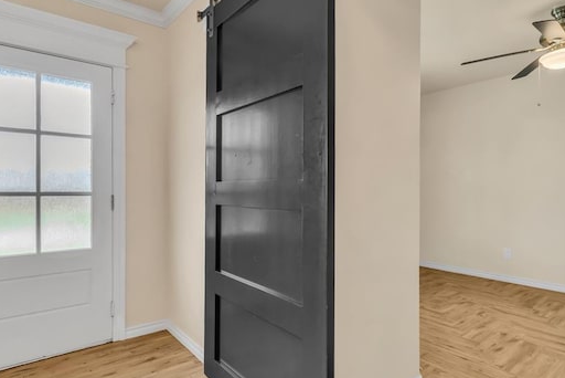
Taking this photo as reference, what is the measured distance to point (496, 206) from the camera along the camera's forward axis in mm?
4448

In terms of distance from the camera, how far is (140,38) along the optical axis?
256 cm

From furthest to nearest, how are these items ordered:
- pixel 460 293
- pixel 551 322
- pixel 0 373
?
pixel 460 293 > pixel 551 322 > pixel 0 373

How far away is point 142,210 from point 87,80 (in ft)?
3.42

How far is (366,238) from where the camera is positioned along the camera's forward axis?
1542 millimetres

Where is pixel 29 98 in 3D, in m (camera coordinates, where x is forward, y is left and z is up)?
(2.07, 1.70, 0.60)

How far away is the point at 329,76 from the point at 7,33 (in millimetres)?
2143

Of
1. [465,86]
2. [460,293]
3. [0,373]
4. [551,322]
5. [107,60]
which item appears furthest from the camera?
[465,86]

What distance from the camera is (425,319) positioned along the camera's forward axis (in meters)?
2.98

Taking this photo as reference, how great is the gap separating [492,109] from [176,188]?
422 cm

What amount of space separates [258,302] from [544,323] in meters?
2.85

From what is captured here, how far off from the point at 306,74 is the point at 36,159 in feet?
6.28

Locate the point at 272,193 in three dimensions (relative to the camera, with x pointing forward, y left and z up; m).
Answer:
(1.52, 0.05, -0.02)

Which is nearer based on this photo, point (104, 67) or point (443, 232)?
point (104, 67)

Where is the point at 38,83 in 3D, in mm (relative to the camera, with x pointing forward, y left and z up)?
(2107, 1663, 715)

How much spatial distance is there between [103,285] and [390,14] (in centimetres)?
255

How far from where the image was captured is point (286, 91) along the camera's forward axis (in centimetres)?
148

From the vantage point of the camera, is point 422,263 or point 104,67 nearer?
point 104,67

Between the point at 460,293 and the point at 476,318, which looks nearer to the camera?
the point at 476,318

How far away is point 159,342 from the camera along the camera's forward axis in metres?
2.40

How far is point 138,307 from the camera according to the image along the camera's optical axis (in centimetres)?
250

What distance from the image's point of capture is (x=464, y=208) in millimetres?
4758

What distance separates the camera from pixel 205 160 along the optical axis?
2.09 metres
